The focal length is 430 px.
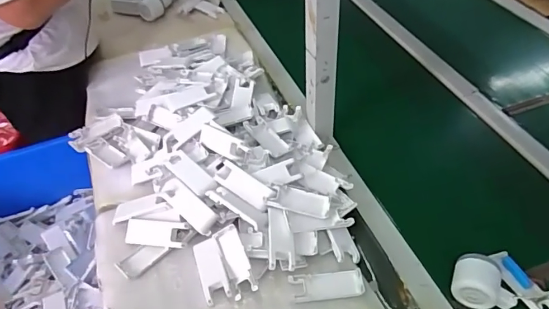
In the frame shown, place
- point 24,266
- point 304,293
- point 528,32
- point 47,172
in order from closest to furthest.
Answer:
point 304,293 → point 24,266 → point 47,172 → point 528,32

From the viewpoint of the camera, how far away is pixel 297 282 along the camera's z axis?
0.621 m

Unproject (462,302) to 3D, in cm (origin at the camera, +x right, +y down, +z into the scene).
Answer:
(25.9, 20.4, 59.3)

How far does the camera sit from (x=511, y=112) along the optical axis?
900mm

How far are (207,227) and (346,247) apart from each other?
21.4 centimetres

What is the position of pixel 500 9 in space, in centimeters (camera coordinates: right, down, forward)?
(60.5, -38.8, 115.5)

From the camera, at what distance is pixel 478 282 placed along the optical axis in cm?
56.7

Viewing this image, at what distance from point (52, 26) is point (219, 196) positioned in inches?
20.92

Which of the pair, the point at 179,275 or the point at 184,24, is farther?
the point at 184,24

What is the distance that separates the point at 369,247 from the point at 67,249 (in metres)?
0.608

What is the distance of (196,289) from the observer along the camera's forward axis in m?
0.628

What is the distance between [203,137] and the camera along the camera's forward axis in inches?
30.02

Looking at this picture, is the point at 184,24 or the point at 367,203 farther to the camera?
the point at 184,24

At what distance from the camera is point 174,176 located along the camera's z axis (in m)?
0.711

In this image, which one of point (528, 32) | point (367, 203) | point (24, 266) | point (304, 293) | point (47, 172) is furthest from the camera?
point (528, 32)

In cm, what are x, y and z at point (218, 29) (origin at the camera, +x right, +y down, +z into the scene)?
(-14.8, -32.8, 113.4)

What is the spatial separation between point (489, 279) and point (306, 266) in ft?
0.811

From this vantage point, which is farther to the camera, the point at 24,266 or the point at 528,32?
the point at 528,32

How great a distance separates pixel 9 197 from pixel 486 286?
96.0cm

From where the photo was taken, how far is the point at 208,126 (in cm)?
75.7

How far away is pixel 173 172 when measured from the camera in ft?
2.338

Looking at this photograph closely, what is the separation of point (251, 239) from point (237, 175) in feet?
0.353

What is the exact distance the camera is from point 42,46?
0.885m
